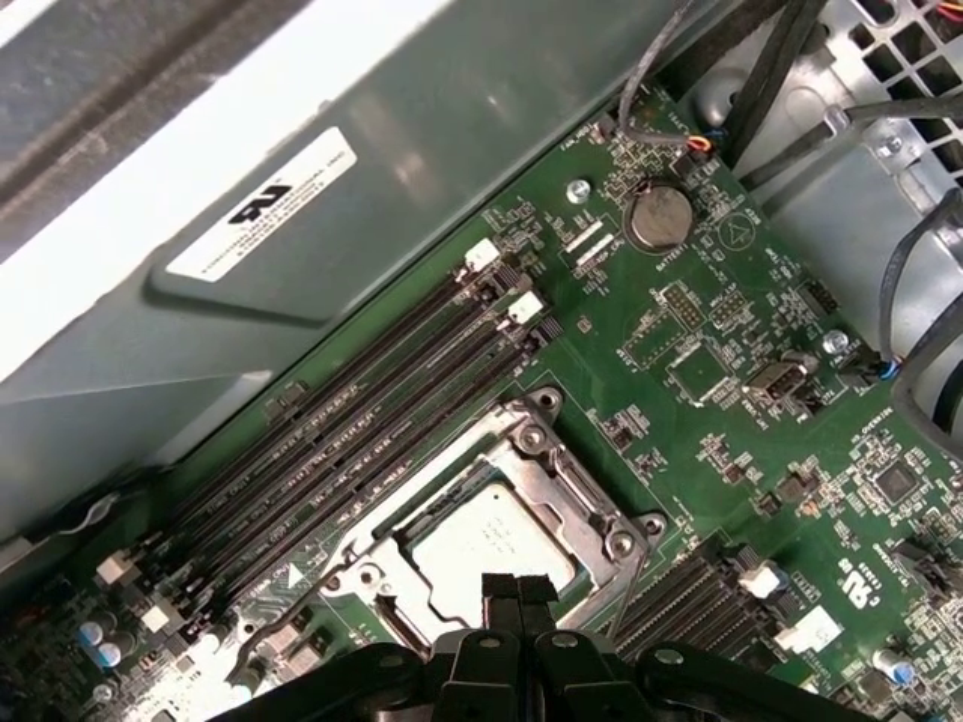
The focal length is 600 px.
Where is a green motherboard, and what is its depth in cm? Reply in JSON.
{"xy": [719, 397], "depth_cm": 20.0}
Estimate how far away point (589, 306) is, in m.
0.198
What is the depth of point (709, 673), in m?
0.101
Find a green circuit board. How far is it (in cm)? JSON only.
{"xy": [823, 482], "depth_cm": 20.2}
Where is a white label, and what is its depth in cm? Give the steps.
Location: (328, 157)
Endpoints: (189, 276), (345, 141)
Apparent size = sqrt((345 - 189)^2 + (276 - 141)^2) = 206 px
Real size ≈ 3.0 cm
Depth = focal length * real size / apparent size = 600 * 3.0 / 206 = 8.7 cm
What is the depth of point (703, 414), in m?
0.200
